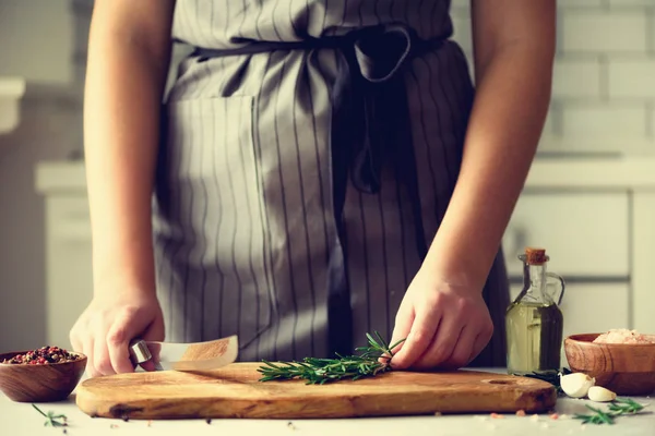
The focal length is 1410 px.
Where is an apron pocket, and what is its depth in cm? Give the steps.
Pixel: (212, 222)
Opposite edges: (205, 98), (218, 336)
Span in the image = √((218 − 205)² + (336 − 98)²) = 238 px
Actual span ≈ 27.9 cm
Depth = focal length × actual span / span in the image = 1410 × 27.9 / 238 = 165.3 cm
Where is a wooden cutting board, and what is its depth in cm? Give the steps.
Pixel: (306, 399)
Opposite edges: (76, 396), (555, 392)
Span in the image = √((555 − 76)² + (396 − 392)²) = 479 px
Actual span ≈ 42.7 cm
Depth = focal length × actual span / span in the image = 1410 × 42.7 / 479 = 125.7 cm
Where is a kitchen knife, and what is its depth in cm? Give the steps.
Pixel: (186, 354)
Opposite edges: (130, 355), (238, 352)
Span in the image = √((238 − 130)² + (355 − 352)²) = 108 px
Actual span ≈ 10.5 cm
Depth = focal length × actual span / span in the image = 1410 × 10.5 / 108 = 137.1 cm
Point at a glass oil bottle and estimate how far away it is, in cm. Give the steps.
Pixel: (535, 318)
Opposite edges: (532, 372), (540, 249)
Span in the image = √((540 − 532)² + (372 − 249)²) = 123 px
Actual span ≈ 12.4 cm
Depth = focal length × actual span / span in the image = 1410 × 12.4 / 123 = 142.1 cm
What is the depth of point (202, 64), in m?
1.66
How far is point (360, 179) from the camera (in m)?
1.59
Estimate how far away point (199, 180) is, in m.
1.65
